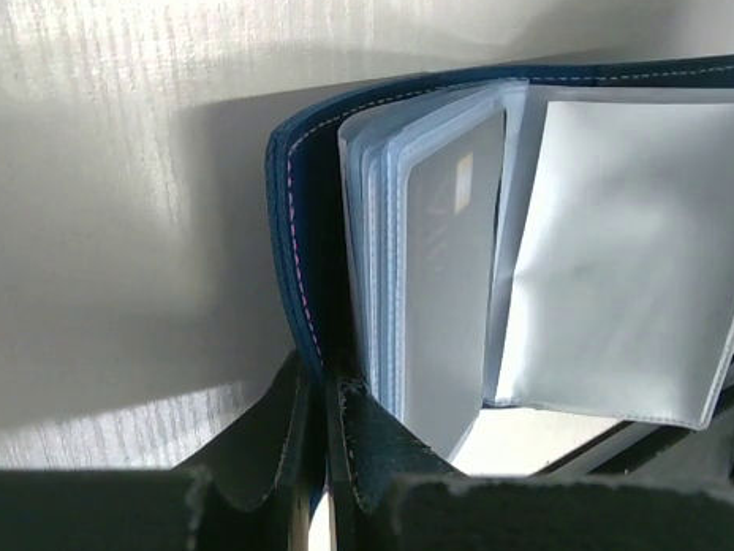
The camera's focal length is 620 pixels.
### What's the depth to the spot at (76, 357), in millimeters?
Roughly 119 millimeters from the viewpoint.

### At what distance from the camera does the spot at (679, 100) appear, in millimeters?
About 146 millimeters from the camera.

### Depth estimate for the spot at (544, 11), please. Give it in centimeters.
Estimated at 14.0 centimeters.

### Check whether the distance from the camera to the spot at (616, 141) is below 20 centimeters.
yes

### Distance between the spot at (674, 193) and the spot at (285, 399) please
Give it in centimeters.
Estimated: 10.9 centimeters.

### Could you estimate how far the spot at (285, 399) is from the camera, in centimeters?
I'd say 10.8 centimeters.

